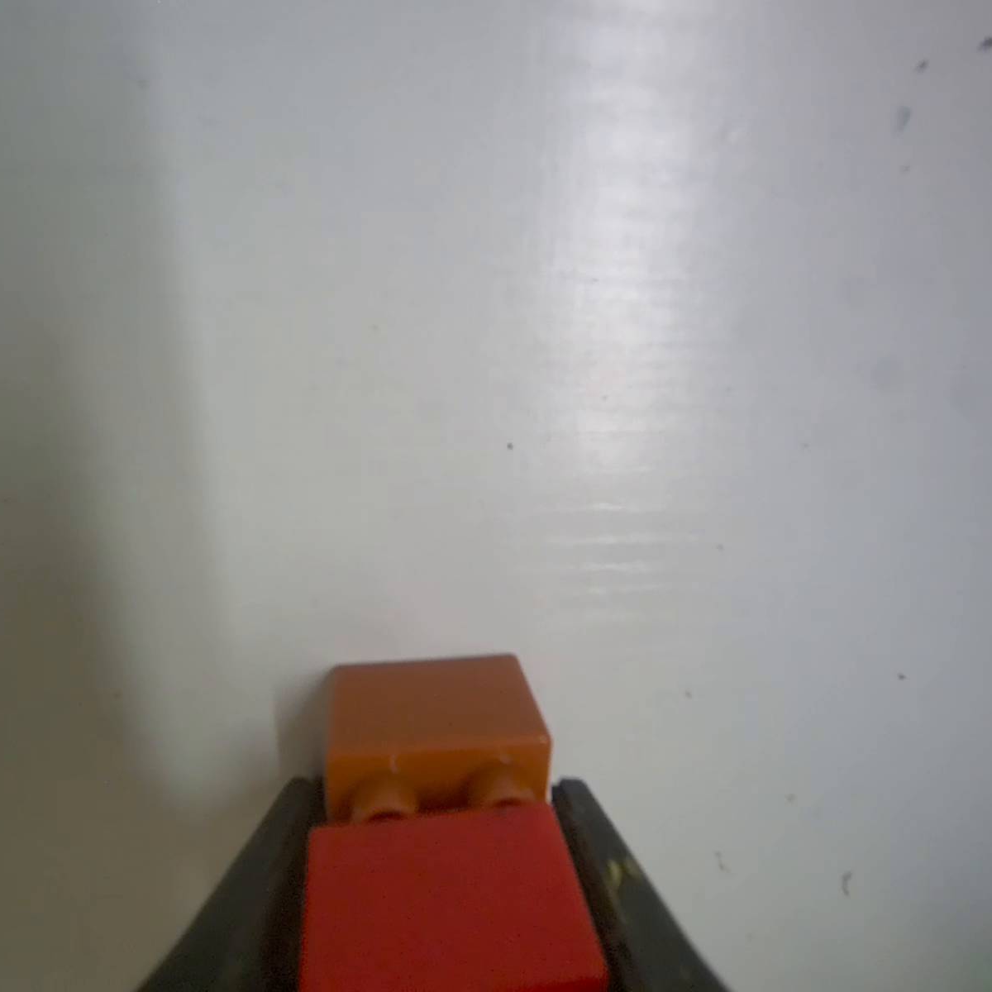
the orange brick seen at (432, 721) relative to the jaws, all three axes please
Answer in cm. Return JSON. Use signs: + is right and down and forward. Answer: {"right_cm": -0.1, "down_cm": -2.4, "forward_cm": -0.5}
